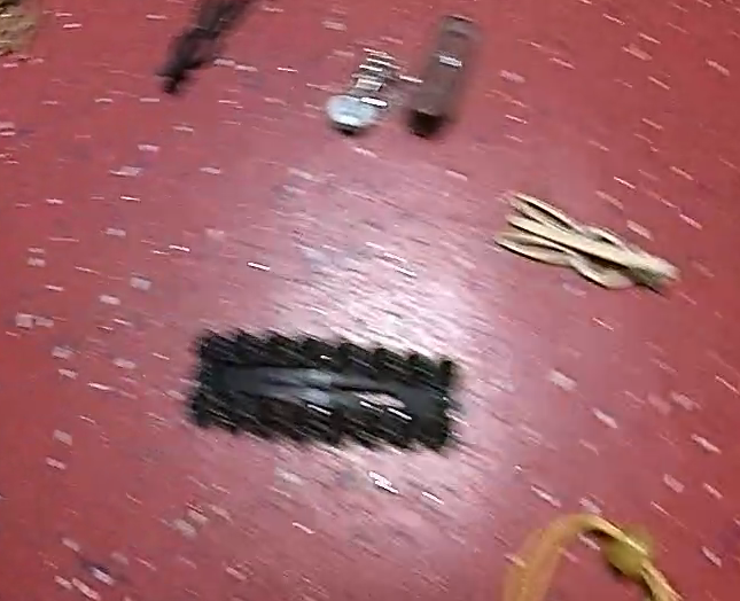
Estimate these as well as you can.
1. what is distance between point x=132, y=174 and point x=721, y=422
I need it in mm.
approximately 213 millimeters
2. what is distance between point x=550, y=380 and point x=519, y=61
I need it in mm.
approximately 119 millimeters
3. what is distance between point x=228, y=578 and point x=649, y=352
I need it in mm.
approximately 149 millimeters
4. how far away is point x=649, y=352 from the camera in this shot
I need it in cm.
approximately 21.4 centimeters
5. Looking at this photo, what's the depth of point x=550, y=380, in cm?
approximately 21.1 centimeters
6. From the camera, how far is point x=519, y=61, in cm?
approximately 25.3 centimeters
